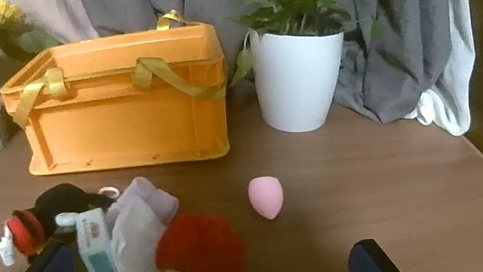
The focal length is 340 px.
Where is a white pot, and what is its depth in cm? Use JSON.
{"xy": [294, 69], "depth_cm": 43.3}
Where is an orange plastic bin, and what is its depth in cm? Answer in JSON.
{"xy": [138, 99], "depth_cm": 39.8}
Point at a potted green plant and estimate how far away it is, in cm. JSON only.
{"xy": [294, 28], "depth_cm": 44.8}
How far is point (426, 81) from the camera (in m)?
0.451
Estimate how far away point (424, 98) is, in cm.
47.3
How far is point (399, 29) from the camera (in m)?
0.422
